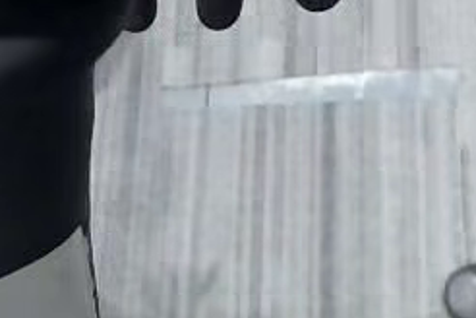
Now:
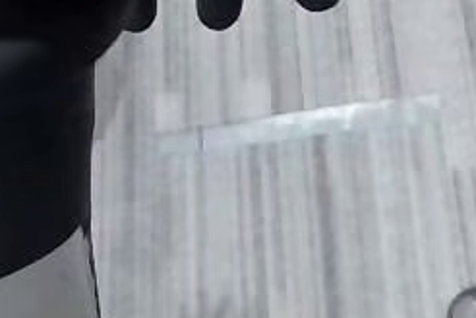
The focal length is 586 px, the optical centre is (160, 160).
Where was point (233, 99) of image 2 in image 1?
[244, 58]
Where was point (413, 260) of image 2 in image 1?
[413, 234]
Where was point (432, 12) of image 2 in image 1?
out of view
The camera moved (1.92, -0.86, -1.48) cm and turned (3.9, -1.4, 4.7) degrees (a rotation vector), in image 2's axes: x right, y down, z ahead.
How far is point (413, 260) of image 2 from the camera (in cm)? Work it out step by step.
In image 1: (413, 234)
Lens distortion: small
Without the rotation = (413, 234) rotated by (-3.9, 1.4, -4.7) degrees = (440, 254)
Parallax in x = 440 - 413 = 27 px
Pixels from centre = 440 - 160 = 280 px
Depth = (focal length * move right - pixels from centre * move ahead) / parallax = (586 * 1.92 - 280 * (-1.48)) / 27 = (1125.12 - (-414.4)) / 27 = 1539.52 / 27 = 57.0 cm
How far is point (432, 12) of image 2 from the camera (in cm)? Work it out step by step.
In image 1: out of view, so can't triangulate
Estimated depth ≈ 61.4 cm
